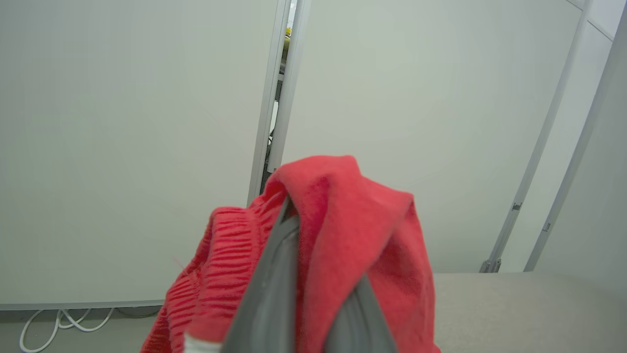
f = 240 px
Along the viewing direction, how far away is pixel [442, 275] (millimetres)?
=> ~577 mm.
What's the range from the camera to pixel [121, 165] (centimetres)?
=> ~54.5 cm.
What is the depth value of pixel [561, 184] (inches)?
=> ~34.7 in.
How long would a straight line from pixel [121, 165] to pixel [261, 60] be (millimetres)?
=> ~411 mm.
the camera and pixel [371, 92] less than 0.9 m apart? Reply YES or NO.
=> YES.
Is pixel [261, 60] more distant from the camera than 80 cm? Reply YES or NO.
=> NO.
